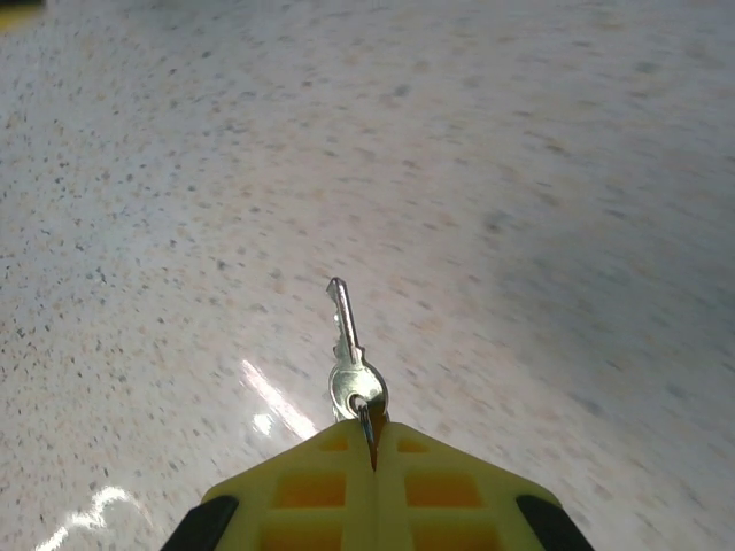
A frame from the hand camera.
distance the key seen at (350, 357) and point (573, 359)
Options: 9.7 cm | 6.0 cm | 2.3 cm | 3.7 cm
9.7 cm
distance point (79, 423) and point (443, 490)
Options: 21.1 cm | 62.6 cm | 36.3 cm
21.1 cm
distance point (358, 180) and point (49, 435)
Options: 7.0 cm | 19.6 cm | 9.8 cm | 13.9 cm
19.6 cm
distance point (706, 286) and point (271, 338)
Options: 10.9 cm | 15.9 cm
15.9 cm
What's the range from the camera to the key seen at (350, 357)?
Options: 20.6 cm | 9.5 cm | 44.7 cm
9.5 cm
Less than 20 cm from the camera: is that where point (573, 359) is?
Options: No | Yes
Yes
